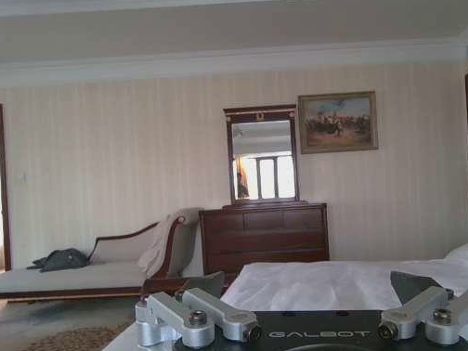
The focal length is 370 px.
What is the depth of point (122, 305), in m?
3.409
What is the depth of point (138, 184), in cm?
378.3
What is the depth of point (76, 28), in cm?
305.5
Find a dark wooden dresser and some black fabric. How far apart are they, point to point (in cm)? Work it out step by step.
Dark wooden dresser: at (285, 231), depth ≈ 331.6 cm
Black fabric: at (67, 259), depth ≈ 345.5 cm
Offset across the image ≈ 209.3 cm
Depth offset = 345.5 - 331.6 = 13.9 cm
Distance = √(offset across the image² + depth offset²) = √(209.3² + 13.9²) = 209.8 cm
